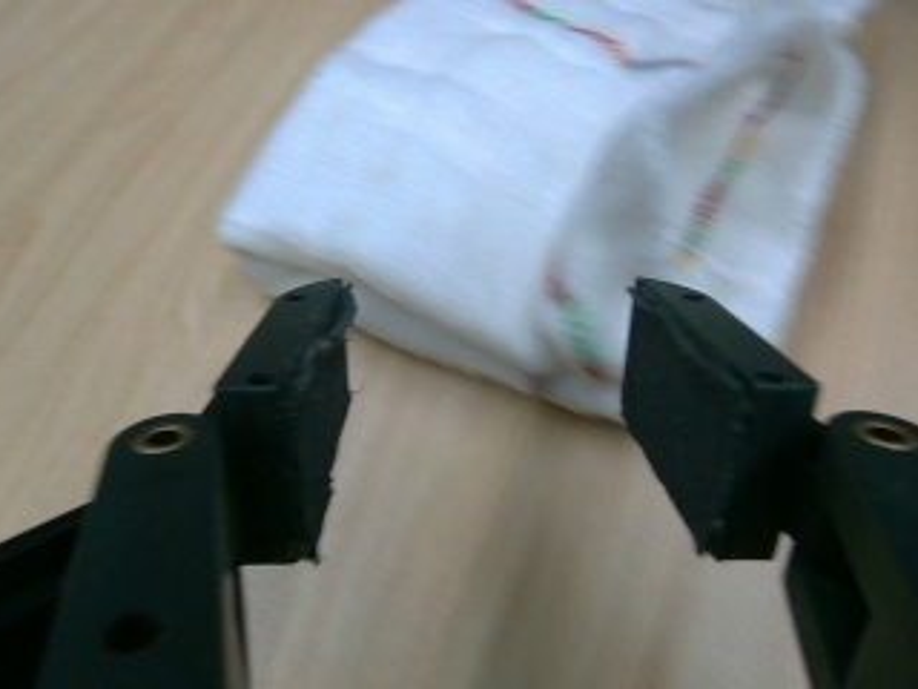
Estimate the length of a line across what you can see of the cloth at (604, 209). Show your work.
Real size ≈ 15.7 cm
Opposite edges: (228, 209), (821, 209)
Size in pixels = 821 − 228 = 593 px
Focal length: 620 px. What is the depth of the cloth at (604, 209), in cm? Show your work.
Distance from the camera = focal length × real size / size in pixels = 620 × 15.7 / 593 = 16.4 cm
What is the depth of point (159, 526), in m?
0.061
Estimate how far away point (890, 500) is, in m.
0.063
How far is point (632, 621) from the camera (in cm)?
12.9
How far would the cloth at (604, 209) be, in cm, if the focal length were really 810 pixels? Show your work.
Distance from the camera = focal length × real size / size in pixels = 810 × 15.7 / 593 = 21.4 cm
